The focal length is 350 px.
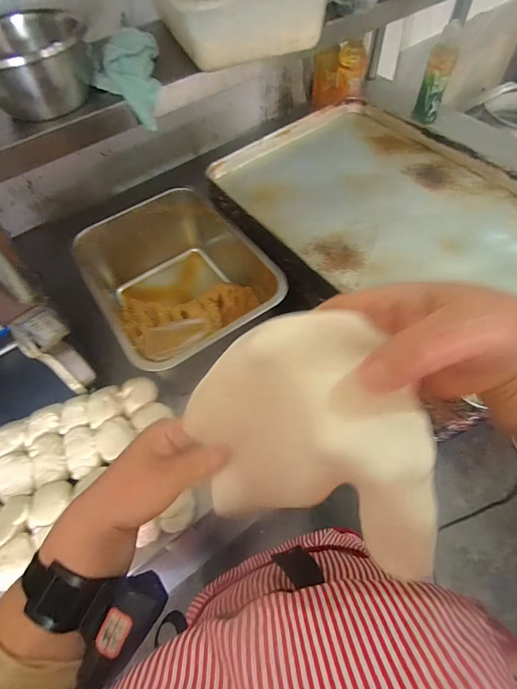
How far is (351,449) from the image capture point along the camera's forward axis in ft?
0.55

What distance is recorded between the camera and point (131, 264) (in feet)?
2.32

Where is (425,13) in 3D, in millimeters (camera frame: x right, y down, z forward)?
(532, -1056, 1110)

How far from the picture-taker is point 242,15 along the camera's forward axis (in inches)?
21.02

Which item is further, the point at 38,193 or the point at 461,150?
the point at 38,193

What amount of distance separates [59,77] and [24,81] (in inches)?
1.91

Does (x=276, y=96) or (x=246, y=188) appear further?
(x=276, y=96)

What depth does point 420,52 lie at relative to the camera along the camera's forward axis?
1.19 metres

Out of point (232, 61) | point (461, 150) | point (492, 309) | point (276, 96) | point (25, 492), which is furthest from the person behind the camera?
point (276, 96)

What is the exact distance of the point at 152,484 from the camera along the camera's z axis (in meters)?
0.26

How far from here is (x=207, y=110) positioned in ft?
3.03

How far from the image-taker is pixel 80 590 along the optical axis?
9.91 inches

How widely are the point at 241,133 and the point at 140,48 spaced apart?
0.50m

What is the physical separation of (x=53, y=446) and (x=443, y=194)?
0.76m

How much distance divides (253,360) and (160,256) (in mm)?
629

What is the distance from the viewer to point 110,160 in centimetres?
87.4

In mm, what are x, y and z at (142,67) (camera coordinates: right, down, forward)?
(-198, -472, 594)

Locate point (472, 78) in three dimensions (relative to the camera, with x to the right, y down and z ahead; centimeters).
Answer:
(92.4, -115.0, 150.5)

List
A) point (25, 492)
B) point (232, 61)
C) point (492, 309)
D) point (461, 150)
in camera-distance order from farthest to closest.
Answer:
1. point (461, 150)
2. point (232, 61)
3. point (25, 492)
4. point (492, 309)

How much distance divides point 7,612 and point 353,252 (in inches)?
21.68

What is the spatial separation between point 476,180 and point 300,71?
711 mm

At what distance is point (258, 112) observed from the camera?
1037 millimetres
